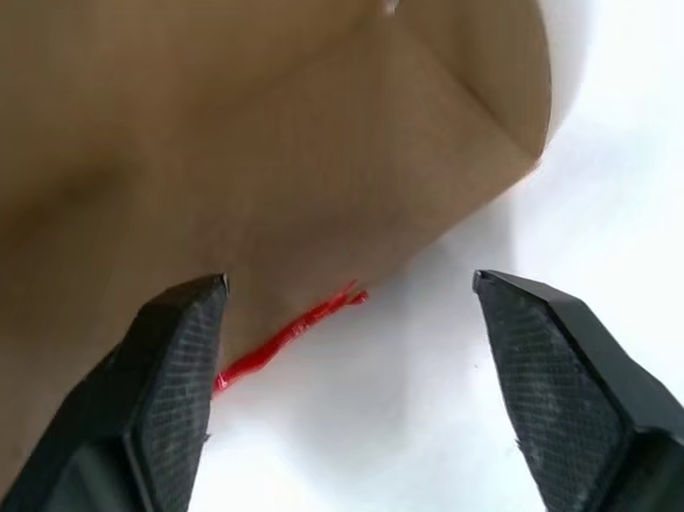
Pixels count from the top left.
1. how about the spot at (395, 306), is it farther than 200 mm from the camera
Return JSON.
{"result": false}
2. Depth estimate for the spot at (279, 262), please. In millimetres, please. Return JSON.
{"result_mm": 114}
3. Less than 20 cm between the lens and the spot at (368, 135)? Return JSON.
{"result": true}
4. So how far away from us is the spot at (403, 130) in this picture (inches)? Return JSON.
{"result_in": 4.8}
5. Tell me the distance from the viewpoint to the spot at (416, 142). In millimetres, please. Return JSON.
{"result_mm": 122}
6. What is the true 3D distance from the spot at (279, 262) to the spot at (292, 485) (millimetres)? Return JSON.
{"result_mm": 53}
